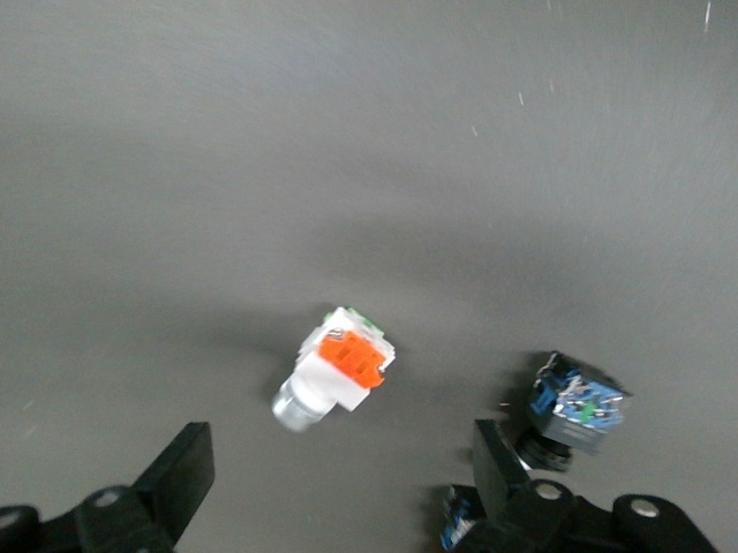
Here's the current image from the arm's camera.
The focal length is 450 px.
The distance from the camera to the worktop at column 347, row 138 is 0.211 m.
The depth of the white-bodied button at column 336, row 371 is 0.219 m.
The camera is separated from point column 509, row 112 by 0.209 m.
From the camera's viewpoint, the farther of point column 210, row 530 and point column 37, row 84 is point column 210, row 530.
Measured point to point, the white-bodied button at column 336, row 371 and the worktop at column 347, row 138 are 0.112 m apart.
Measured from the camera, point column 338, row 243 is 0.227 m away.
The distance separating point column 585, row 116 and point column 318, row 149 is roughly 0.127 m.
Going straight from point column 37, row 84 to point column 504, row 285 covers 0.242 m.
